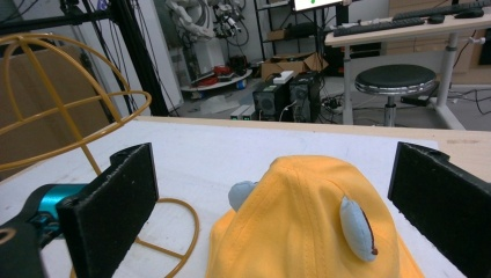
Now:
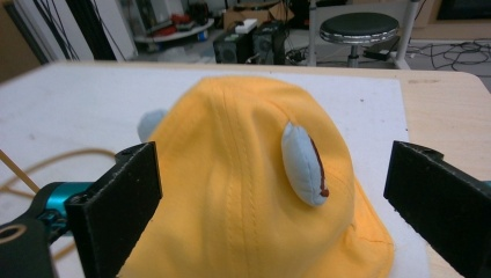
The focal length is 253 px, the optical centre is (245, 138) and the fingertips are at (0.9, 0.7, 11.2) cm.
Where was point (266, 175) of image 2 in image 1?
[331, 236]
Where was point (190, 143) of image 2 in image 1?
[272, 208]
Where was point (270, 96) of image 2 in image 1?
[328, 175]
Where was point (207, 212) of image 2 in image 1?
[288, 261]
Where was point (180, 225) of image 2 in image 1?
[266, 269]
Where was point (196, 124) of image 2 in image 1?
[277, 195]
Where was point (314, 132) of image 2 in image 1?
[363, 202]
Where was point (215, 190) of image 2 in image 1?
[294, 245]
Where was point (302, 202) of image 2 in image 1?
[358, 258]
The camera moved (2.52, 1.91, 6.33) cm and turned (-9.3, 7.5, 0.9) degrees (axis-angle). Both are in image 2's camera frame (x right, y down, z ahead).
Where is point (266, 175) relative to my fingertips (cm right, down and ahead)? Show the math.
Match in image 1: (331, 236)
Lens distortion: small
Corrected for the turn = (331, 236) rotated by (9.3, -7.5, -0.9) degrees = (293, 188)
Shift in x = 293 - 266 = 27 px
Pixels from centre = 293 - 245 = 48 px
Depth = (focal length * move right - pixels from centre * move ahead) / shift = (253 * 2.52 - 48 * 6.33) / 27 = (637.56 - 303.84) / 27 = 333.72 / 27 = 12.4 cm
Right of the camera = (x - centre x) * depth / focal length = (266 - 245) * 12.4 / 253 = 1.0 cm
Down from the camera = (y - centre y) * depth / focal length = (175 - 138) * 12.4 / 253 = 1.8 cm
From the fingertips = (right, down, depth) - fingertips = (1.0, 1.8, 12.4) - (0.9, 0.7, 11.2) = (0.1, 1.1, 1.2) cm
Between the fingers? maybe
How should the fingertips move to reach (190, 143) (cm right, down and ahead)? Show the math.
Match in image 1: (272, 208)
Lens distortion: small
Corrected for the turn = (272, 208) rotated by (9.3, -7.5, -0.9) degrees = (239, 165)
Shift in x = 239 - 190 = 49 px
Pixels from centre = 239 - 245 = -6 px
Depth = (focal length * move right - pixels from centre * move ahead) / shift = (253 * 2.52 - (-6) * 6.33) / 49 = (637.56 - (-37.98)) / 49 = 675.54 / 49 = 13.8 cm
Right of the camera = (x - centre x) * depth / focal length = (190 - 245) * 13.8 / 253 = -3.0 cm
Down from the camera = (y - centre y) * depth / focal length = (143 - 138) * 13.8 / 253 = 0.3 cm
From the fingertips = (right, down, depth) - fingertips = (-3.0, 0.3, 13.8) - (0.9, 0.7, 11.2) = (-3.9, -0.4, 2.6) cm
Between the fingers? no
